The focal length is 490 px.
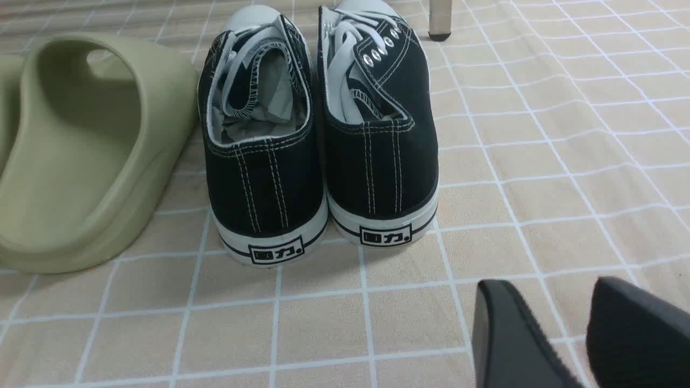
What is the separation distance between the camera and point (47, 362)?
10.21 inches

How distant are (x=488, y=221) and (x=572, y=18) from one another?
1.054 ft

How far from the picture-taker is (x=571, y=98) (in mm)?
404

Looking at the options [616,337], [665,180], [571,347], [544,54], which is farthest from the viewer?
[544,54]

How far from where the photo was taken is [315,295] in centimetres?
27.7

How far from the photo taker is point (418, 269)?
0.28 meters

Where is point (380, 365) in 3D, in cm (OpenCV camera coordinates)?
(1.8, 8.3, 24.2)

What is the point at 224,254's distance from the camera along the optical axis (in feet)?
1.01

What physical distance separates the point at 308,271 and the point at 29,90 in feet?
0.78

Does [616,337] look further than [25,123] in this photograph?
No

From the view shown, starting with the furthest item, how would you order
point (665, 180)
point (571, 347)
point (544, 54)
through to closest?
point (544, 54) → point (665, 180) → point (571, 347)

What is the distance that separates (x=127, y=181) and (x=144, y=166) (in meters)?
0.02

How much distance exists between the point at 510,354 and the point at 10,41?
2.253 feet

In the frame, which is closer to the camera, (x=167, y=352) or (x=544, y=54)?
(x=167, y=352)

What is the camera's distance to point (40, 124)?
1.142 feet

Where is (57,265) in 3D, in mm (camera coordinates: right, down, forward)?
(-174, 41, 297)

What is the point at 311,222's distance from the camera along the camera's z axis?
28.5cm

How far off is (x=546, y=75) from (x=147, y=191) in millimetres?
344

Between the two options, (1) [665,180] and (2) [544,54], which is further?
(2) [544,54]

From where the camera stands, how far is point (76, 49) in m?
0.36

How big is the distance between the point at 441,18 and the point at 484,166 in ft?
0.67

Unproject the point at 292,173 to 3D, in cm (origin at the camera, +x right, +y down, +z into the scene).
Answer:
(-2.8, -1.3, 25.9)

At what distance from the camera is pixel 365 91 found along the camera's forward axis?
0.25 metres
